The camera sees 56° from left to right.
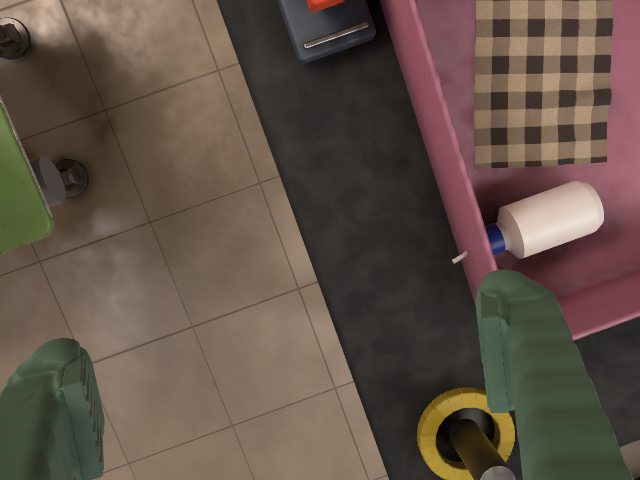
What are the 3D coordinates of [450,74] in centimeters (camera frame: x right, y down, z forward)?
(16.5, -21.0, 76.9)

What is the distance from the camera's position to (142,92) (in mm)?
1519

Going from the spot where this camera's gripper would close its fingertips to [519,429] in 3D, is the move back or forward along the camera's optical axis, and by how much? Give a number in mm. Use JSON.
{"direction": "back", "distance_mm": 89}

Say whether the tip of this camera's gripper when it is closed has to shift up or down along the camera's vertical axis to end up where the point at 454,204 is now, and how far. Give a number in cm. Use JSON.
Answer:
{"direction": "up", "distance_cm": 8.7}

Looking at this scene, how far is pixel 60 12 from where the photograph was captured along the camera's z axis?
58.13 inches

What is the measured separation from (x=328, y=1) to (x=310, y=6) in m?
0.025

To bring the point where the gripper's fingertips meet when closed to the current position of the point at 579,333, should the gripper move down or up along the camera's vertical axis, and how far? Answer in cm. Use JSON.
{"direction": "down", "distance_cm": 6.6}

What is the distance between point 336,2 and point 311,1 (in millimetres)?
36

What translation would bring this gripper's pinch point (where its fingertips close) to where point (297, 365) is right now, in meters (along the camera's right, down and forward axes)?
(-0.050, 0.300, 1.429)

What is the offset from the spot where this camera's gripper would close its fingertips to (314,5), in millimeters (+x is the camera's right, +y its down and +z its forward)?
(5, -302, 441)

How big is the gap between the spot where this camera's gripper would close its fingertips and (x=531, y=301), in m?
0.089

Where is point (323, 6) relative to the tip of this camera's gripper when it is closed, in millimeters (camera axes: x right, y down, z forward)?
(15, -307, 456)

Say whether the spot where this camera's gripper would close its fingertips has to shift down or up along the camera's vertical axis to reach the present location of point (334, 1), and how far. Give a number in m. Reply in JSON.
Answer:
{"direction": "up", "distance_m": 0.310}

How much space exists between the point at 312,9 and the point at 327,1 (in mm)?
27

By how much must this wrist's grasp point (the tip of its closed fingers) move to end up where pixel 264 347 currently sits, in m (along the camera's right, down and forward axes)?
(-0.139, 0.248, 1.414)

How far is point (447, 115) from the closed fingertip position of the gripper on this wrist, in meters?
0.486

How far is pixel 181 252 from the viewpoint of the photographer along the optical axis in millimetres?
1588

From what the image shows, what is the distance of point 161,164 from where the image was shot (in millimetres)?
1550

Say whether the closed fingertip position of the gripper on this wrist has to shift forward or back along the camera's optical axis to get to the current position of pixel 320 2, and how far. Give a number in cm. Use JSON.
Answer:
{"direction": "forward", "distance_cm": 43.8}

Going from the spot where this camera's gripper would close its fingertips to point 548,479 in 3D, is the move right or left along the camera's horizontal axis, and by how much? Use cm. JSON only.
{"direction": "right", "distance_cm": 5.1}
